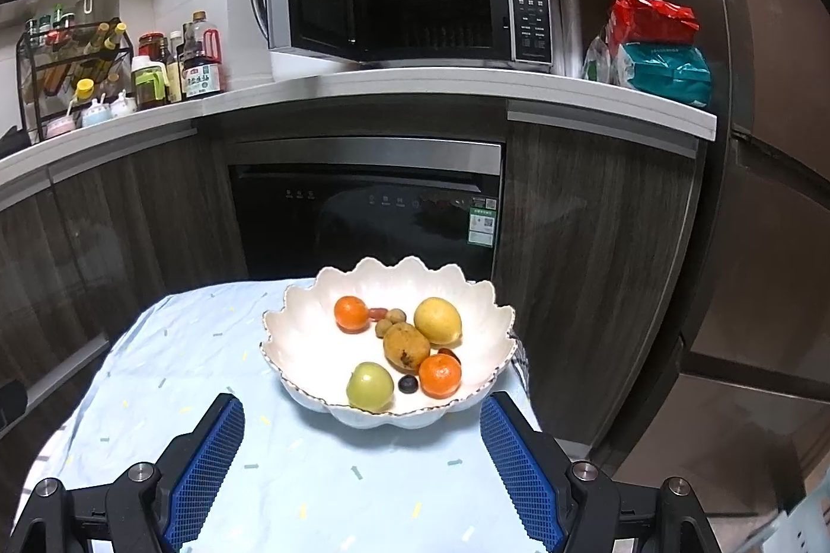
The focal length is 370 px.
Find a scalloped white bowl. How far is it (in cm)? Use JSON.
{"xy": [315, 358], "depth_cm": 43.2}
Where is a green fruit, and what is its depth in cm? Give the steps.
Location: (371, 385)
Edge pixels: (349, 380), (392, 393)
Span in pixels = √((392 − 349)² + (393 − 380)²) = 45 px
True span ≈ 4.4 cm
Depth = focal length × true span / span in pixels = 370 × 4.4 / 45 = 36.2 cm
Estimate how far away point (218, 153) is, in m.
0.744
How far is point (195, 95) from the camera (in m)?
0.719
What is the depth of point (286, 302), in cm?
45.1
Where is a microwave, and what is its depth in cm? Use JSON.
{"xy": [463, 13], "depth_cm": 59.2}
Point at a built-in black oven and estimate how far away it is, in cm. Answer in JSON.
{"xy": [315, 203], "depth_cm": 70.2}
